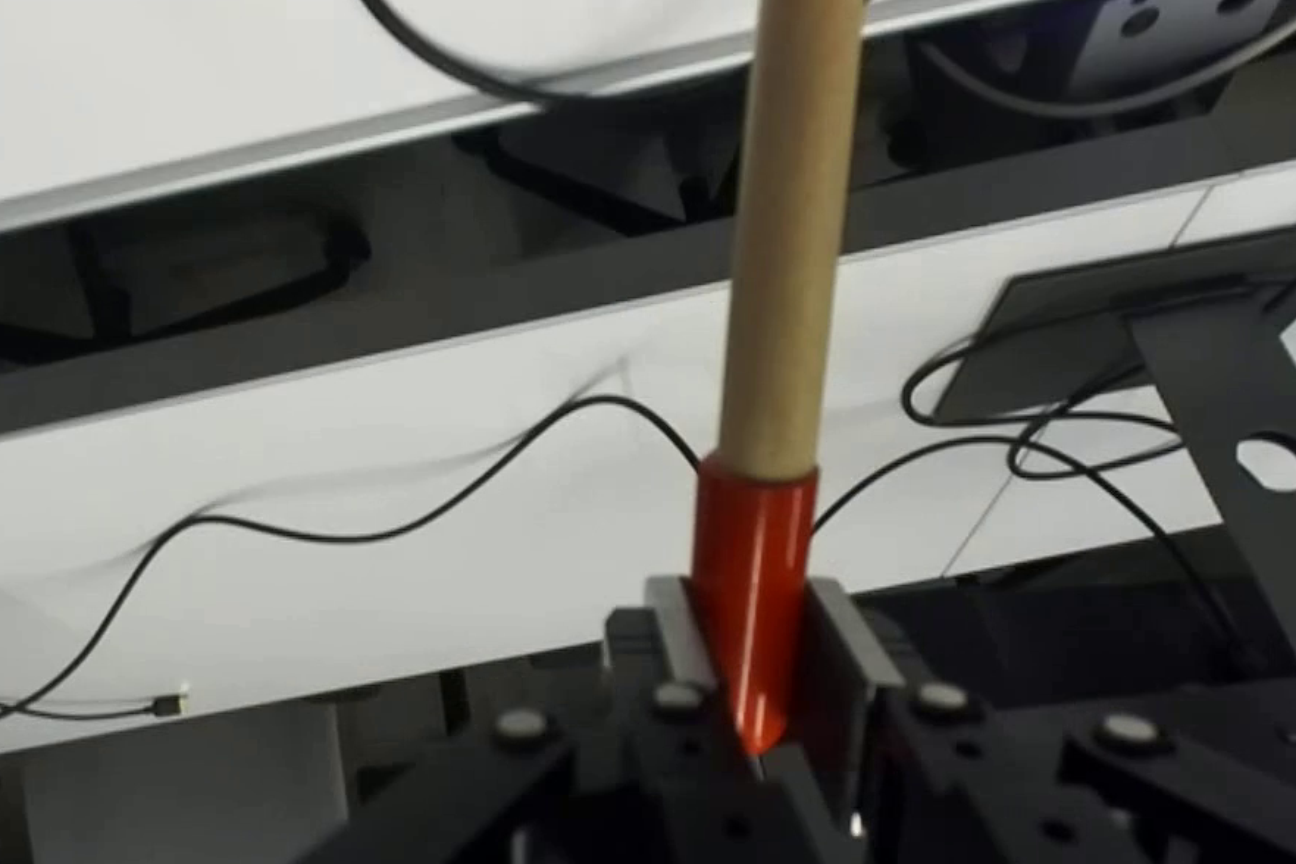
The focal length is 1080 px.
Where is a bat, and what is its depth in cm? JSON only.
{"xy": [788, 275], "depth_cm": 14.9}
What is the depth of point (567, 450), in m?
0.748
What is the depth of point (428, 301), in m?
0.597
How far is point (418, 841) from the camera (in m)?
0.100
